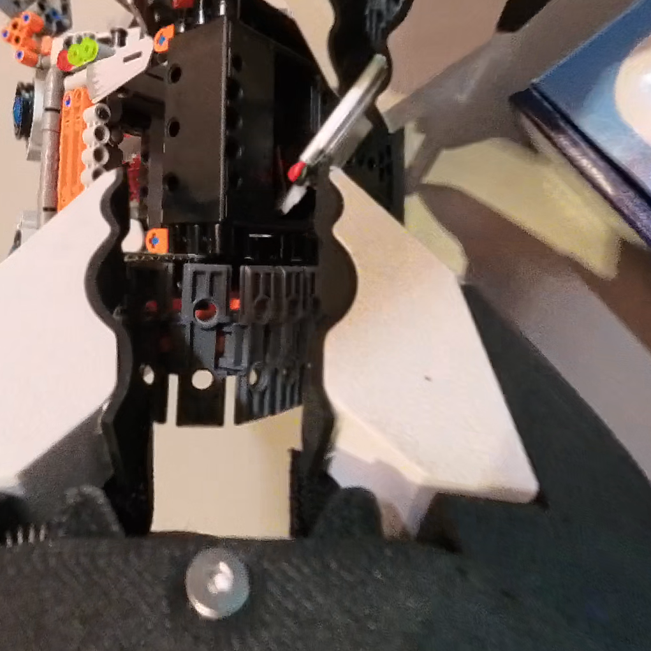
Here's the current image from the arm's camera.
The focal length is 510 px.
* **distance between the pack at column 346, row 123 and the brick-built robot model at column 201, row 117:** 4.4 cm
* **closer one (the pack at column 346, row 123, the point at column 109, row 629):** the point at column 109, row 629
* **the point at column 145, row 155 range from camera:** 16.1 cm
